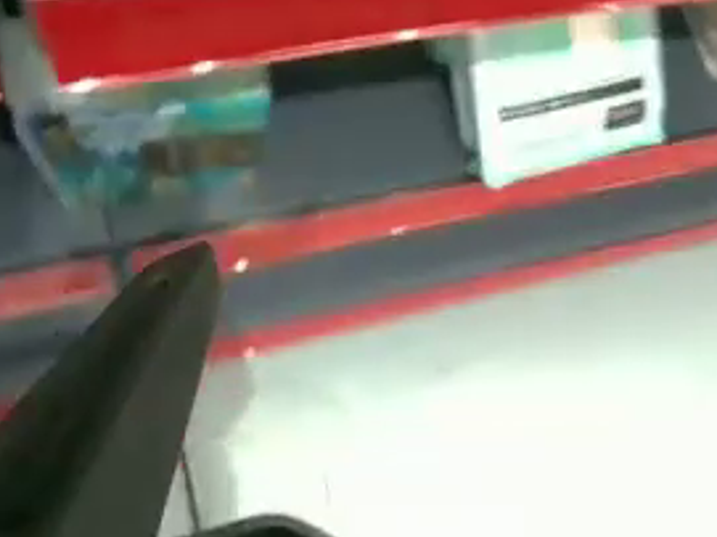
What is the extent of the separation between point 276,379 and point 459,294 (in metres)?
0.265

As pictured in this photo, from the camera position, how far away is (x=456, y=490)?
1167mm

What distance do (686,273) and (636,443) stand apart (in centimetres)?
27.4

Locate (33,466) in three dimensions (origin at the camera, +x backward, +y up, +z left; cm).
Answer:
(-8.6, -1.9, 3.1)

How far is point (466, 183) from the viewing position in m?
0.725

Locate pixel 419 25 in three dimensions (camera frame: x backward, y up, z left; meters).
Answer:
(-0.323, 0.090, -0.023)

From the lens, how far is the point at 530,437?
3.925ft

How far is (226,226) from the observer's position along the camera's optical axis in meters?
0.690

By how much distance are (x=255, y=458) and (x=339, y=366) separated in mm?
162

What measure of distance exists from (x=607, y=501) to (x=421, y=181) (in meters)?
0.696

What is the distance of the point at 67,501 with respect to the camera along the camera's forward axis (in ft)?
0.269

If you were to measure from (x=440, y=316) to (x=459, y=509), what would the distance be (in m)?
0.267

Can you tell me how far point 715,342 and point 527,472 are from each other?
1.192 feet

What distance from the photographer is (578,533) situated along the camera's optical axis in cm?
117.9

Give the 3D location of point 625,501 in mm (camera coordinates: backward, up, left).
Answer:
(-1199, -337, -386)

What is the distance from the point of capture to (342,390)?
3.834 ft

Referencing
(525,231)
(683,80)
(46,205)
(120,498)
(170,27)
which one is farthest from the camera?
(525,231)

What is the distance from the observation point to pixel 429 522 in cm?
115.5

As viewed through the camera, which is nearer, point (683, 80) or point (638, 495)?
point (683, 80)

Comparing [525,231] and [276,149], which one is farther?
[525,231]

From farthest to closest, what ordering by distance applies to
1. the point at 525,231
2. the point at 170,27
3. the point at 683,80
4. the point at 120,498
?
the point at 525,231 → the point at 683,80 → the point at 170,27 → the point at 120,498

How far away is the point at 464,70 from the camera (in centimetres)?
68.1
